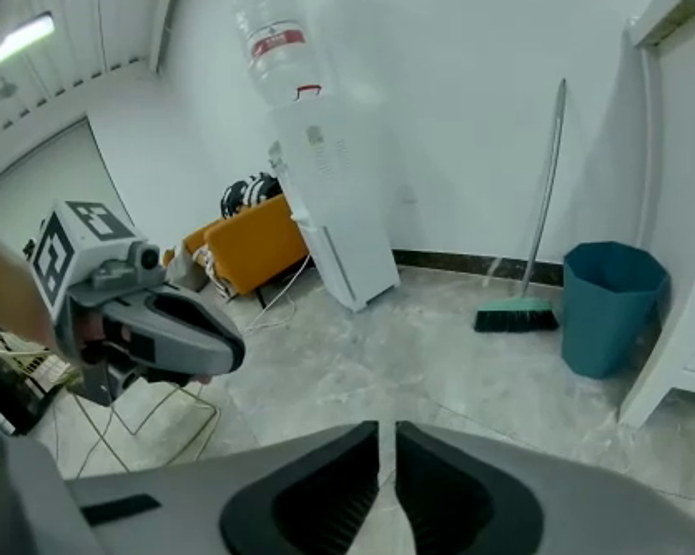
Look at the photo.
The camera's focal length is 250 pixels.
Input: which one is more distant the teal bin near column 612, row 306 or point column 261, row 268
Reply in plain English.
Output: The more distant is point column 261, row 268.
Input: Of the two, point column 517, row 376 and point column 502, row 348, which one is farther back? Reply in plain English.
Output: Point column 502, row 348, I'd say.
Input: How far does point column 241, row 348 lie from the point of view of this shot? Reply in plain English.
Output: 196 millimeters.
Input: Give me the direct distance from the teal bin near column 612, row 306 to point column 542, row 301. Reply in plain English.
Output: 312 millimeters
